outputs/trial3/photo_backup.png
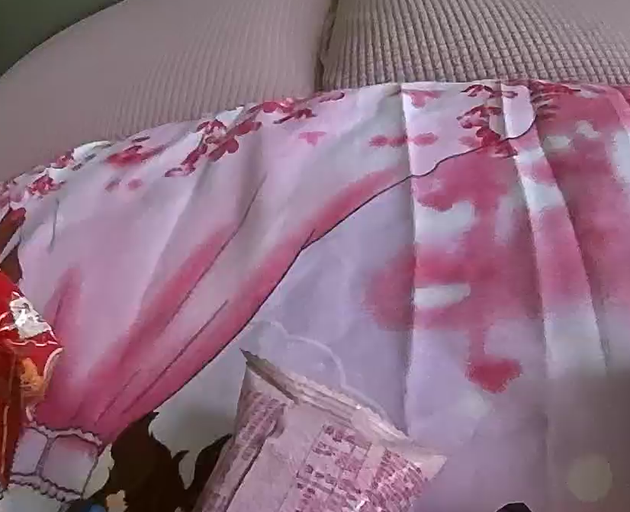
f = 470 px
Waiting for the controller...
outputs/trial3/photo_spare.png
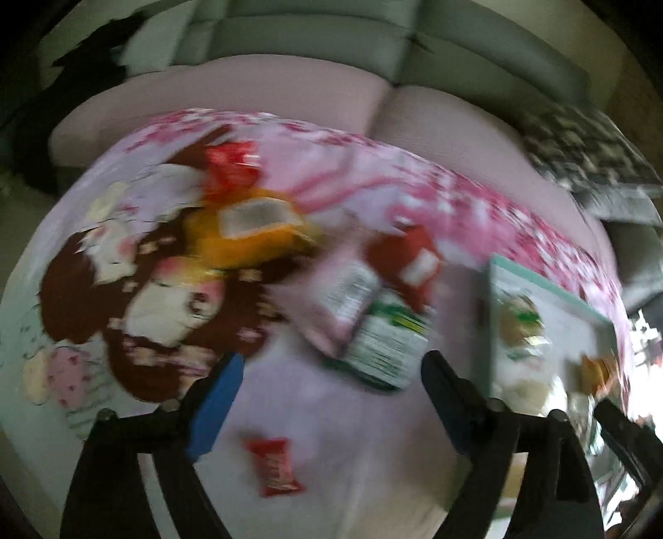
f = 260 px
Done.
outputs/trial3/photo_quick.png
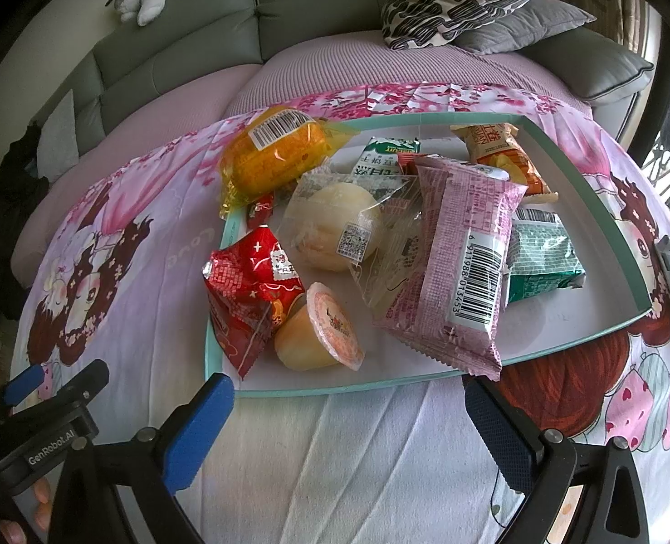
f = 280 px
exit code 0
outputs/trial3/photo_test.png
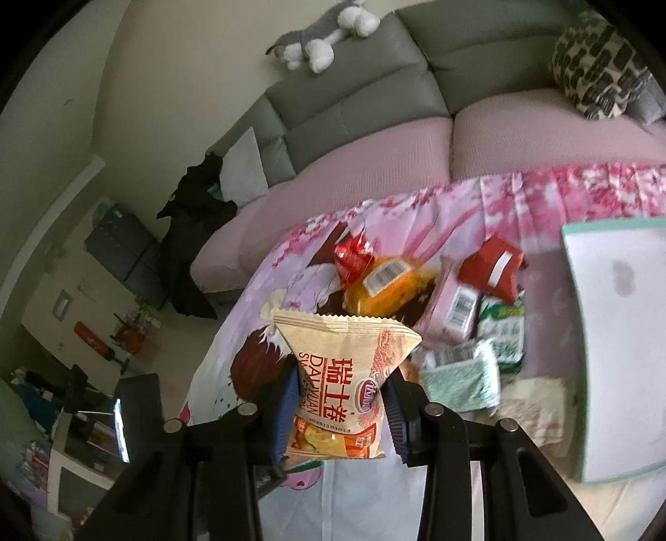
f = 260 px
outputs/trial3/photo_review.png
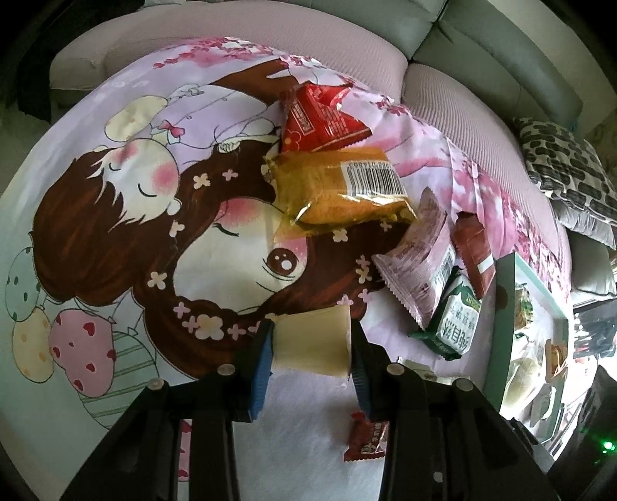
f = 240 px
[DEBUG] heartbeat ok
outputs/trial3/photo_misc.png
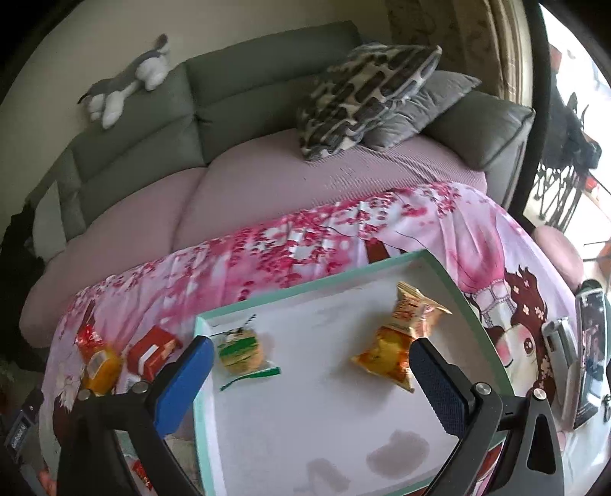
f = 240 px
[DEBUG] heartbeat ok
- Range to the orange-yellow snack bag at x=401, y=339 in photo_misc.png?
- Around 0.188 m.
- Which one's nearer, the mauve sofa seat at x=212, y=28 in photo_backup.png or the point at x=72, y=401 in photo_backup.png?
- Pretty sure it's the point at x=72, y=401 in photo_backup.png.
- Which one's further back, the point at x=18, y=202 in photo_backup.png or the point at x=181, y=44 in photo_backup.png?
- I think the point at x=181, y=44 in photo_backup.png.
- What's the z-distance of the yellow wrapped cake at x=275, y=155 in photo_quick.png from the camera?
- I'd estimate 0.176 m.
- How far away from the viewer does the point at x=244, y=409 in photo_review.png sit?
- Somewhere near 0.062 m.
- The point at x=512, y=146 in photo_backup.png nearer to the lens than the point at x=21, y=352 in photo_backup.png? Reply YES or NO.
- NO.
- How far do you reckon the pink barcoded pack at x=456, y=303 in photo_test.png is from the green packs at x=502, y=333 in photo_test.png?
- The distance is about 0.050 m.
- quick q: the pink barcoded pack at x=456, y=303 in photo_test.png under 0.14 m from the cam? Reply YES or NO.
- NO.
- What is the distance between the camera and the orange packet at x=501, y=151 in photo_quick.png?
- 0.169 m, roughly.
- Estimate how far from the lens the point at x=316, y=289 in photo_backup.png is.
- The depth is 0.170 m.
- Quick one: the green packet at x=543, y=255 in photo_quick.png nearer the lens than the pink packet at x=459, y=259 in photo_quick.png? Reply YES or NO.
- NO.
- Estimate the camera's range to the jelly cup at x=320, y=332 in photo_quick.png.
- Maybe 0.118 m.
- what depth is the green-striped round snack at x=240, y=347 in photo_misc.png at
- Estimated at 0.225 m.
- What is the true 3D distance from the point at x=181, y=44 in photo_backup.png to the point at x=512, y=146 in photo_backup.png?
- 0.360 m
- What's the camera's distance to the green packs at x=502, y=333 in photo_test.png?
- Roughly 0.170 m from the viewpoint.
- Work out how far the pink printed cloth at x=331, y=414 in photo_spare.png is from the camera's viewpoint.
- It's roughly 0.150 m from the lens.
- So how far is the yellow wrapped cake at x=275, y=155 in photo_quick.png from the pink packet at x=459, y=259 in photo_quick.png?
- 0.137 m or so.
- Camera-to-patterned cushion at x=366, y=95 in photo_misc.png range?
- About 0.379 m.
